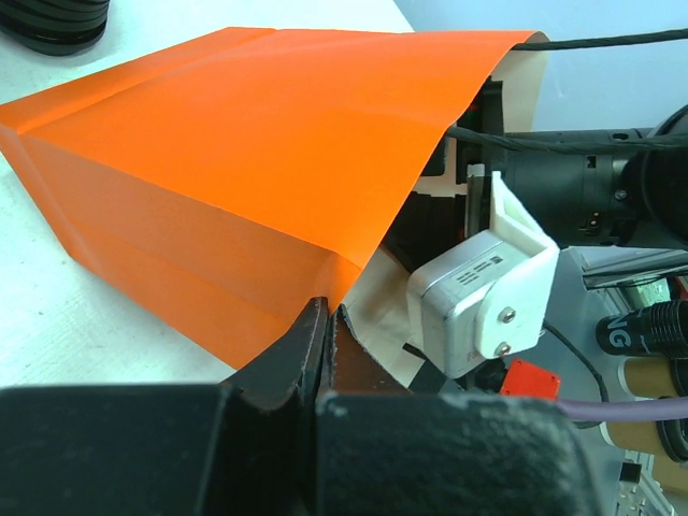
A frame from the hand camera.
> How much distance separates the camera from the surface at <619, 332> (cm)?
68.2
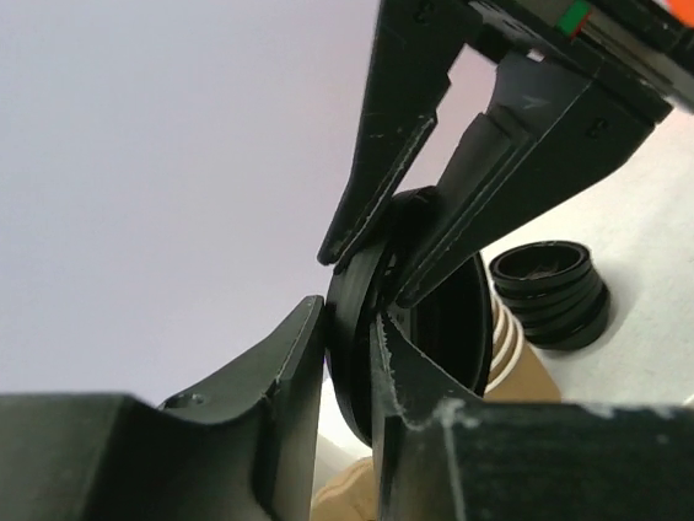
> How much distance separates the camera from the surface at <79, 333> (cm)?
63.0
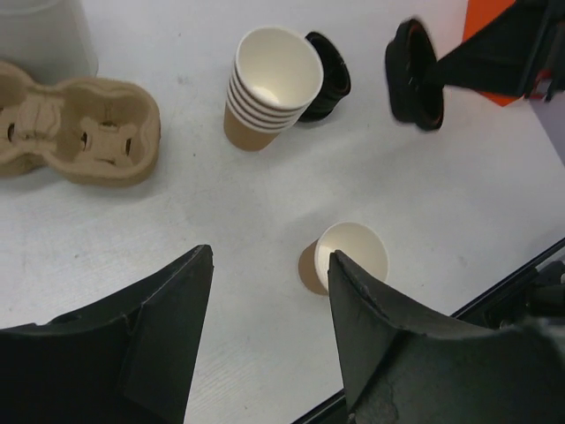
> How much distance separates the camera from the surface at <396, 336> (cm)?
6.0
